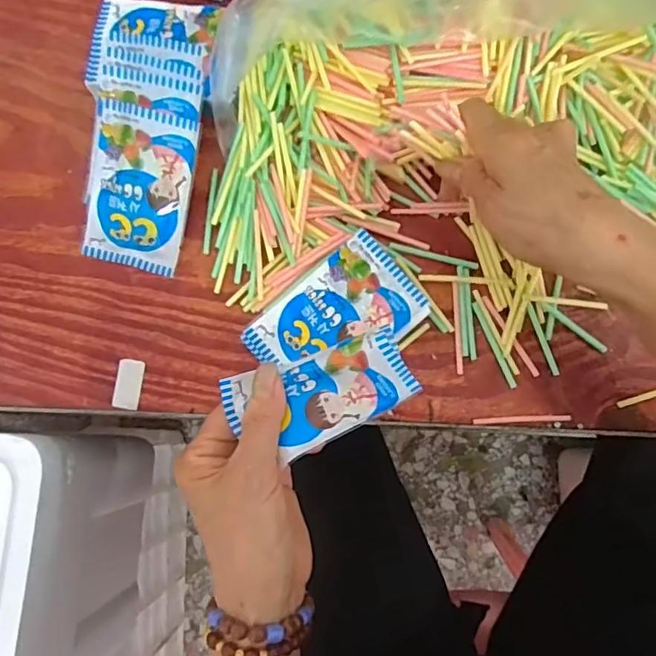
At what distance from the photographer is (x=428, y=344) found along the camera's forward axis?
0.375 meters

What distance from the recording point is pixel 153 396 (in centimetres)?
37.2

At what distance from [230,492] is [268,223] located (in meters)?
0.179

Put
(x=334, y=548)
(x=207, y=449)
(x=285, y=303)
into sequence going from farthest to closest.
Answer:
(x=334, y=548) > (x=285, y=303) > (x=207, y=449)

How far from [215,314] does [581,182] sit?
0.236 m

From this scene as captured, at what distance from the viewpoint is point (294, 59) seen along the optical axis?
0.377 meters

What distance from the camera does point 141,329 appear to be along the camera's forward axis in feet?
1.249

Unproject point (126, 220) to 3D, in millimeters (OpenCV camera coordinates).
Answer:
(-136, -73, 380)

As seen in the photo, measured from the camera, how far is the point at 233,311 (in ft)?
1.246

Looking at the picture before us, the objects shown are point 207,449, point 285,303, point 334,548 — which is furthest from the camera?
point 334,548

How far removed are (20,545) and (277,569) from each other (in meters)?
0.172

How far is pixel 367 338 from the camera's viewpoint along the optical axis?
286 mm

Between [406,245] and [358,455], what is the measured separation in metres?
0.218

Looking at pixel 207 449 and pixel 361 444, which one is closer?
pixel 207 449

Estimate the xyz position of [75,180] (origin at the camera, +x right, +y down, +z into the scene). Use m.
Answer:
(-0.178, -0.104, 0.397)

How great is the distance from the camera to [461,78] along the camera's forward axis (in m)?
0.379

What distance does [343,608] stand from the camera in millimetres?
469

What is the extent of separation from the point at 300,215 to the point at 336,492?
0.836 ft

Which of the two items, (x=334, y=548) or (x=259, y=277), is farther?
(x=334, y=548)

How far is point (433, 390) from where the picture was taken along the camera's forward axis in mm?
371

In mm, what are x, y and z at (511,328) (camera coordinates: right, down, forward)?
(121, 0, 372)

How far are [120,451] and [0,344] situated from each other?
0.485ft

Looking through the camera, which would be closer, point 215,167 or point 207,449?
point 207,449
